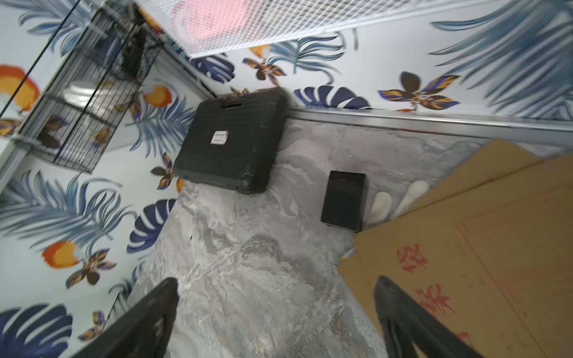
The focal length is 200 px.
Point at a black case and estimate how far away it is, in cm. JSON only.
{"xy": [233, 166], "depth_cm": 53.0}
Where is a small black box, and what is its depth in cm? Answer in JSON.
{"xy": [343, 209], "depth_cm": 38.2}
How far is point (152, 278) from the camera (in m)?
0.652
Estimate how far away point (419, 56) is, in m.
0.325
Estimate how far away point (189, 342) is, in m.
0.495
